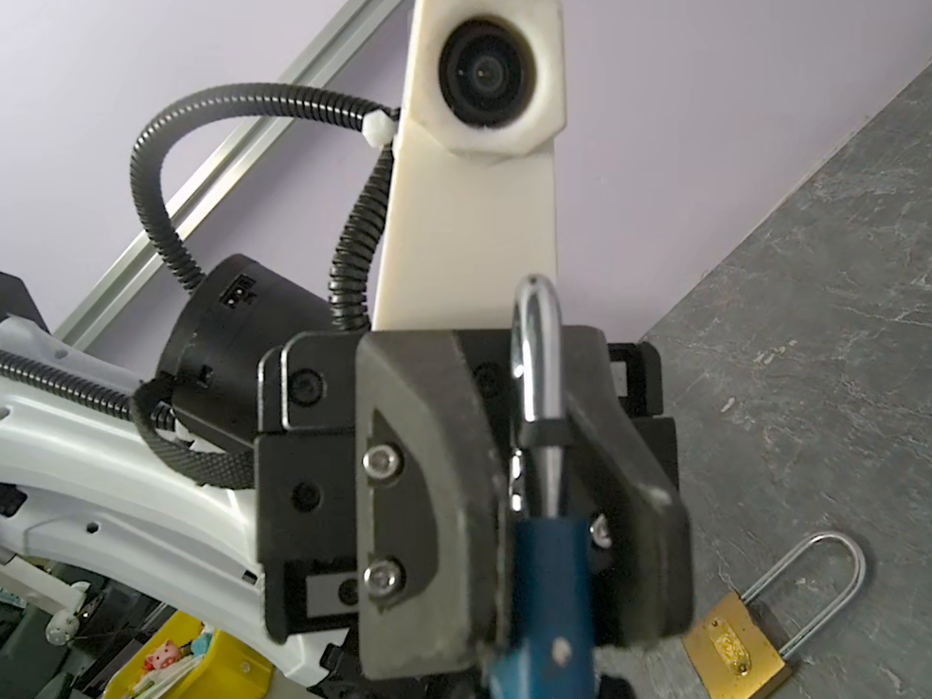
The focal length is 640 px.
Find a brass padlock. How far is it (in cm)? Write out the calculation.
Pixel: (738, 662)
Edge pixels: (705, 685), (858, 544)
Apparent size = √((858 - 705)² + (685 - 544)²) = 208 px
True size ≈ 11.7 cm
Depth = focal length × true size / apparent size = 640 × 11.7 / 208 = 36.0 cm
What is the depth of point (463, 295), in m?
0.149
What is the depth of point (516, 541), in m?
0.084
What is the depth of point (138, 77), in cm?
54.9
